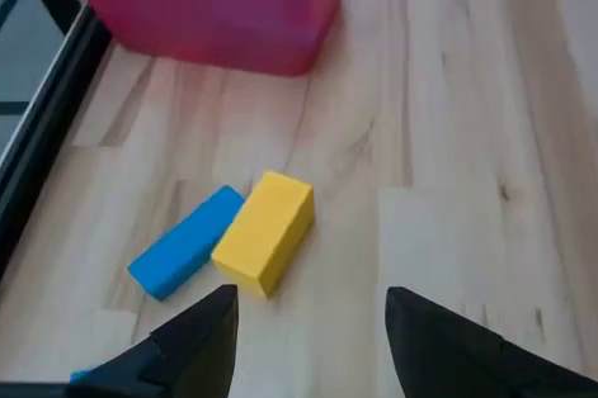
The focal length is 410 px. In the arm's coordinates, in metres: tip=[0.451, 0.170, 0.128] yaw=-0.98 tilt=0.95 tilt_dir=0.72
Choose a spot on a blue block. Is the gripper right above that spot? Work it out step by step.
Blue block: at (188, 241)
Going straight down, the gripper lands at: (340, 395)
Gap right in the picture ≈ -0.077 m
Gap up in the picture ≈ 0.082 m
Picture right, in the arm's axes = (cos(yaw), sin(yaw)) = (cos(-0.98), sin(-0.98)) = (0.557, -0.830)
Picture up, in the arm's axes = (-sin(yaw), cos(yaw)) = (0.830, 0.557)
Move = gap right * picture right + gap up * picture up = -0.077 * (0.557, -0.830) + 0.082 * (0.830, 0.557) = (0.025, 0.110) m
Goal = tip + move = (0.451, 0.170) + (0.025, 0.110) = (0.476, 0.280) m
Distance to move = sqrt(0.025^2 + 0.110^2) = 0.113 m
Lined up (within 0.02 m)? 0.113 >= 0.02, so no
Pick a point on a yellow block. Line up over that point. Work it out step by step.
Yellow block: at (263, 233)
Going straight down, the gripper lands at: (340, 395)
Gap right in the picture ≈ -0.031 m
Gap up in the picture ≈ 0.075 m
Picture right, in the arm's axes = (cos(yaw), sin(yaw)) = (cos(-0.98), sin(-0.98)) = (0.557, -0.830)
Picture up, in the arm's axes = (-sin(yaw), cos(yaw)) = (0.830, 0.557)
Move = gap right * picture right + gap up * picture up = -0.031 * (0.557, -0.830) + 0.075 * (0.830, 0.557) = (0.045, 0.068) m
Goal = tip + move = (0.451, 0.170) + (0.045, 0.068) = (0.496, 0.238) m
Distance to move = sqrt(0.045^2 + 0.068^2) = 0.082 m
Lined up before moving (within 0.02 m)? 0.082 >= 0.02, so no
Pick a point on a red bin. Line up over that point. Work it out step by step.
Red bin: at (216, 29)
Going straight down, the gripper lands at: (340, 395)
Gap right in the picture ≈ -0.061 m
Gap up in the picture ≈ 0.235 m
Picture right, in the arm's axes = (cos(yaw), sin(yaw)) = (cos(-0.98), sin(-0.98)) = (0.557, -0.830)
Picture up, in the arm's axes = (-sin(yaw), cos(yaw)) = (0.830, 0.557)
Move = gap right * picture right + gap up * picture up = -0.061 * (0.557, -0.830) + 0.235 * (0.830, 0.557) = (0.161, 0.182) m
Goal = tip + move = (0.451, 0.170) + (0.161, 0.182) = (0.612, 0.352) m
Distance to move = sqrt(0.161^2 + 0.182^2) = 0.243 m
Lined up before moving (within 0.02 m)? 0.243 >= 0.02, so no
